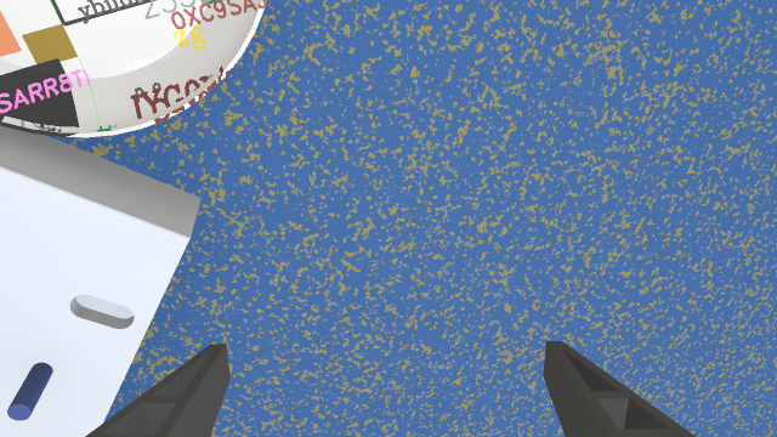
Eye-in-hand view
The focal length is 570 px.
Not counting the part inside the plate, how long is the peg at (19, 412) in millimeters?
21
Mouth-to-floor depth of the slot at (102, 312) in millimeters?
6
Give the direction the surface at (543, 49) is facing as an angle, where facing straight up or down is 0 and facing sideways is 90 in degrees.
0
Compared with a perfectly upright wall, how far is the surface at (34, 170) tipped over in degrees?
0
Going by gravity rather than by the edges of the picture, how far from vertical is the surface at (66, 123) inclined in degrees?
45
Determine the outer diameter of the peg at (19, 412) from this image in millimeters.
7
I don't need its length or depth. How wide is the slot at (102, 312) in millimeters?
10
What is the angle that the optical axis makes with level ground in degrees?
63
